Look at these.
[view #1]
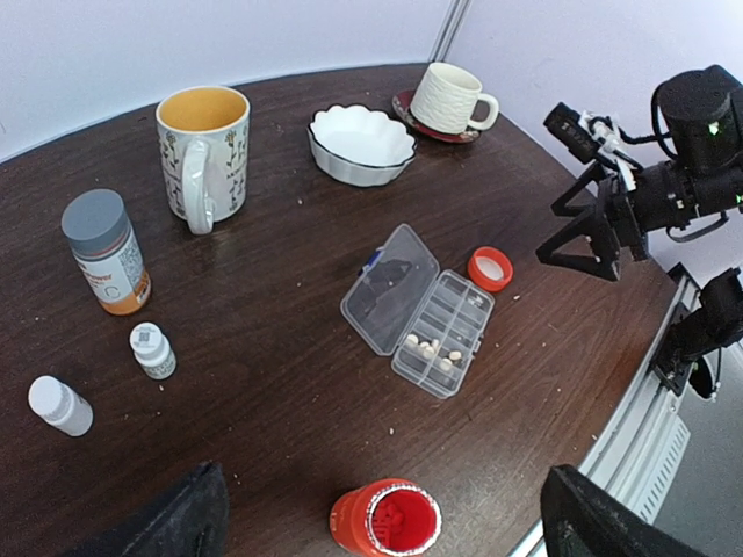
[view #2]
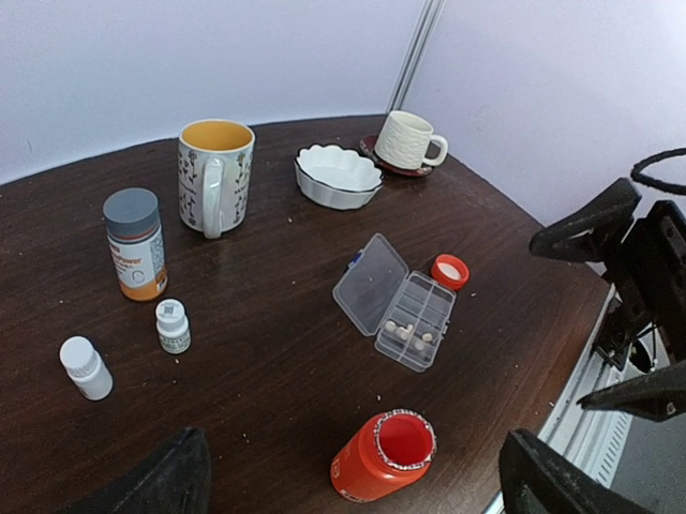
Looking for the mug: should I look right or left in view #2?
left
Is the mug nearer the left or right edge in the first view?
left
